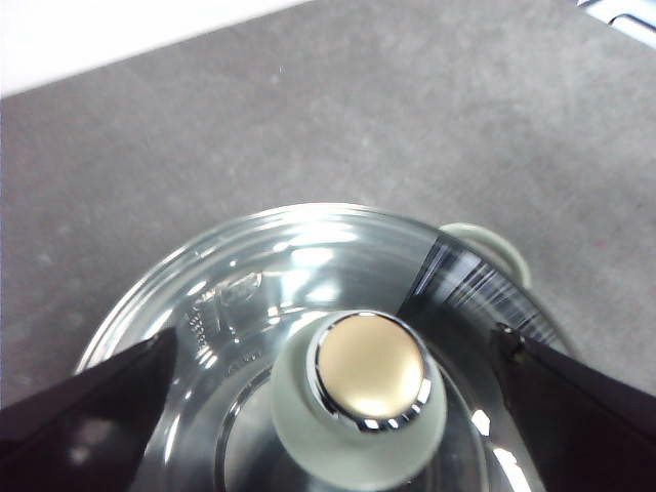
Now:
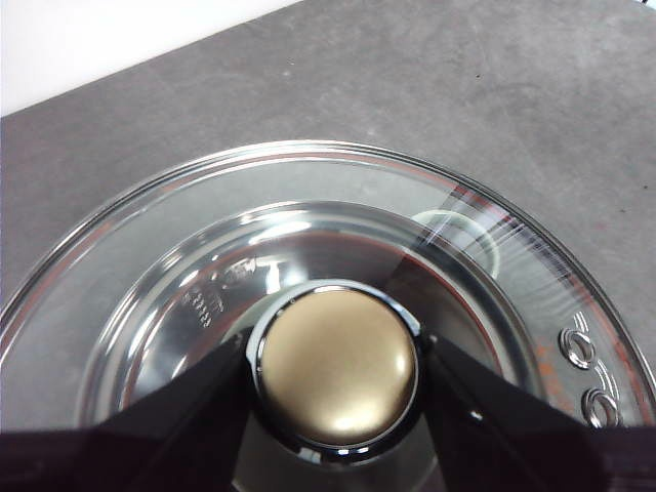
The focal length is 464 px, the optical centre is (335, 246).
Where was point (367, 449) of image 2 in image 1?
moved
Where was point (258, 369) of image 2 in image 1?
moved
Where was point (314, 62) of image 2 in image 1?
[303, 69]
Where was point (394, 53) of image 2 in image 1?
[384, 64]
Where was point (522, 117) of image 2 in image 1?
[515, 133]
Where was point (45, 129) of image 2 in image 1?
[8, 127]
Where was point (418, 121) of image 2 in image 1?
[413, 133]
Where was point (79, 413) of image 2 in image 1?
hidden
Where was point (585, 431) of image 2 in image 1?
on the gripper
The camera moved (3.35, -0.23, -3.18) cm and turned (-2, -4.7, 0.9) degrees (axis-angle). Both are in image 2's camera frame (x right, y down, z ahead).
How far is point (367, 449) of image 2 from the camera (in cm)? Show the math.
Same point in image 1: it moved, so can't triangulate
Depth by eye ≈ 10.5 cm
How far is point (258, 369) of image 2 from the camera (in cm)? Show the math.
Same point in image 1: it moved, so can't triangulate
Depth by eye ≈ 11.1 cm
